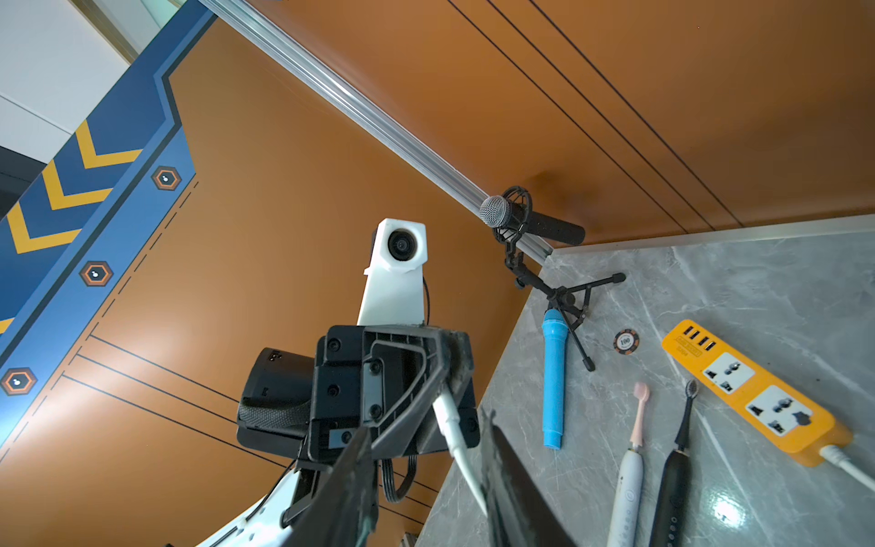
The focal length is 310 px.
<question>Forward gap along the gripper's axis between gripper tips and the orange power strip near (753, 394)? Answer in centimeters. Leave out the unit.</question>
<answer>16.7</answer>
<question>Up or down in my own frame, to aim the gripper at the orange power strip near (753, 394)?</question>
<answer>down</answer>
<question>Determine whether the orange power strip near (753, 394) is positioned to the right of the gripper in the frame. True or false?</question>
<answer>true</answer>
